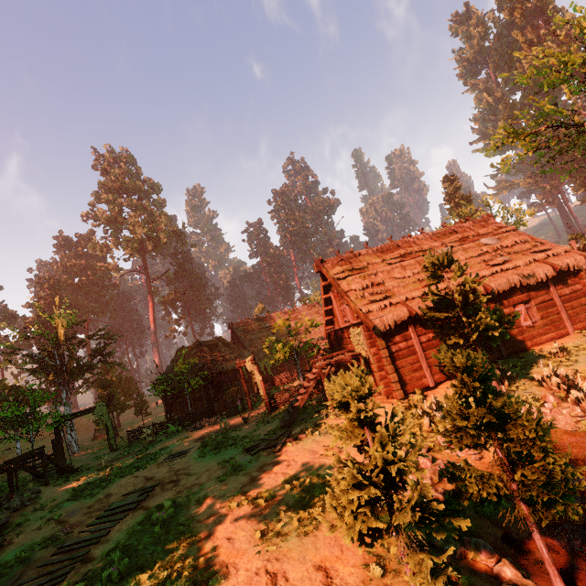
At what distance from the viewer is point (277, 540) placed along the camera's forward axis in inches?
258

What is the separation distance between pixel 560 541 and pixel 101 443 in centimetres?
3546

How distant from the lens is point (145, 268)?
62000 mm

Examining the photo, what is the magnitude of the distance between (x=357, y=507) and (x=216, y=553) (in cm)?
448

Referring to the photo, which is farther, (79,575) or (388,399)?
(388,399)

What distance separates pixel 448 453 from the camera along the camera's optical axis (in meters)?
9.17

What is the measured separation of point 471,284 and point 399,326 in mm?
3829

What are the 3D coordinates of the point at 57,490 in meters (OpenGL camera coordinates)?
(-11.32, -9.48, -14.07)

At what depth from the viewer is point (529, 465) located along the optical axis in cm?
437

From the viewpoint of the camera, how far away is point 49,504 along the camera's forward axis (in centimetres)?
1262

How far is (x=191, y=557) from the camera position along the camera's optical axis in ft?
21.7

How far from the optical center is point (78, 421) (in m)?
43.7

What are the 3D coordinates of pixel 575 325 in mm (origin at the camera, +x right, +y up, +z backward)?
(14190, -1633, -14719)

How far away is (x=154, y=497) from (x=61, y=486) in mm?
8302

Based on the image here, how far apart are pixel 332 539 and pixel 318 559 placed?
0.58m

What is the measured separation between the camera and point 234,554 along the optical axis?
21.1 ft

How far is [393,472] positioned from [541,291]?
16.0m

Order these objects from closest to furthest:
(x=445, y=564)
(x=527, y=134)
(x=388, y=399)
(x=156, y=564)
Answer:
(x=445, y=564), (x=156, y=564), (x=388, y=399), (x=527, y=134)

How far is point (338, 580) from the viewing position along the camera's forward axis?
5.30 meters

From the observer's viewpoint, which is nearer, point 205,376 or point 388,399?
point 388,399

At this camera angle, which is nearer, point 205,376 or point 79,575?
point 79,575

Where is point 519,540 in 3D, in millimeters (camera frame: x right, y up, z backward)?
(4462, -4877, -5770)

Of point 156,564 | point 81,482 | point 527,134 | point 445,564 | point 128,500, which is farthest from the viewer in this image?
point 527,134
